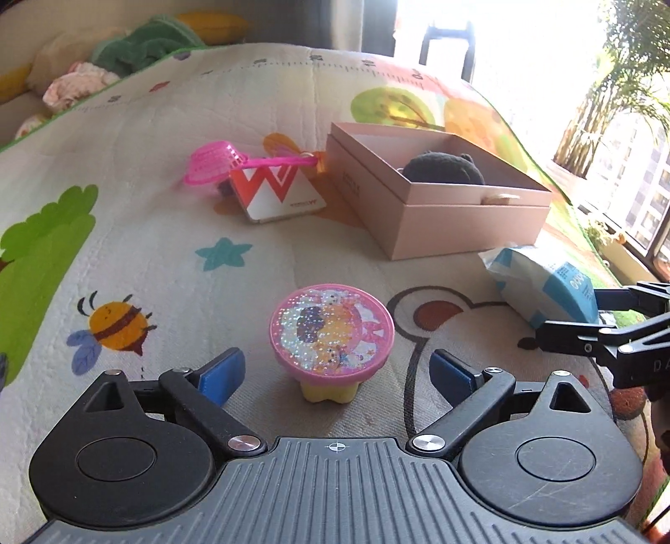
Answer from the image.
larger camera distance the glittery pink lid or the black plush toy ... black plush toy
object width the glittery pink lid (cm) ... 5
measured distance the pink cardboard box seen at [413, 219] to the black plush toy seen at [434, 167] (cm) ... 9
